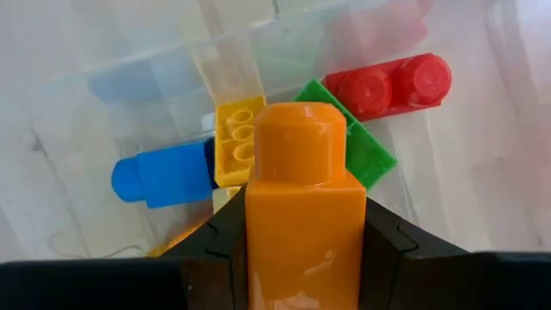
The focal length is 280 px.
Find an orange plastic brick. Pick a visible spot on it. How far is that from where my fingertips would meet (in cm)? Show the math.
Where the fingertips would meet: pixel (301, 201), depth ≈ 10.9 cm
Orange plastic brick: pixel (305, 196), depth ≈ 7.1 cm
Forward = object depth - fingertip depth = 7.1 - 10.9 = -3.8 cm
Right of the fingertips ≈ -0.3 cm
Down from the fingertips ≈ -0.8 cm
Straight-line distance = sqrt(forward^2 + right^2 + down^2) = sqrt((-3.8)^2 + (-0.3)^2 + (-0.8)^2) = 3.9 cm
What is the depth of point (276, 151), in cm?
7.4
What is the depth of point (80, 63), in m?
0.18
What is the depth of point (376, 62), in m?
0.18
